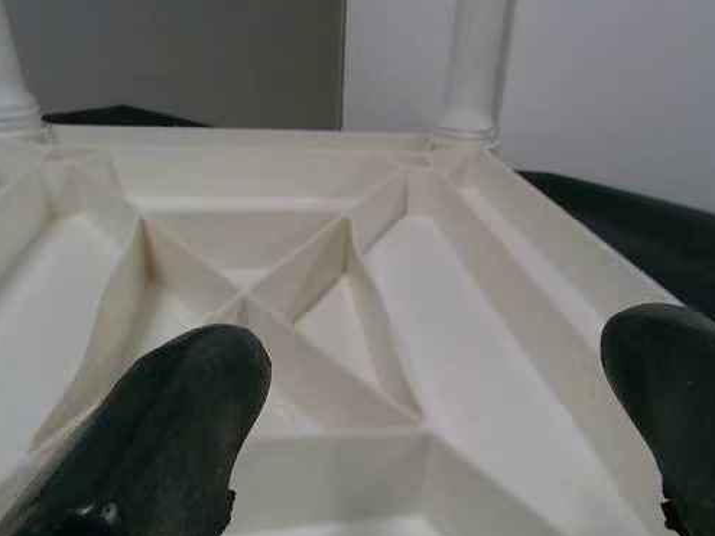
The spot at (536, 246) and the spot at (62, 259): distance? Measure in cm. Around 26.7 cm.
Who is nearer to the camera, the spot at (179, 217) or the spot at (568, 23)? The spot at (179, 217) sits closer.
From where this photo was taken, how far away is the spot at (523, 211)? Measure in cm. The spot at (523, 211) sits about 36.5 cm away.
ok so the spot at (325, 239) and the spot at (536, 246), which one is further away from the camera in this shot The spot at (536, 246).
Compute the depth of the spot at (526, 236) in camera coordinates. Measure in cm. Somewhere near 35.5 cm.
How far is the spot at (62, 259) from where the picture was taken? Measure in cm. Estimated at 32.3 cm.
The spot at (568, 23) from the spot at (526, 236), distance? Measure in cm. 18.0 cm
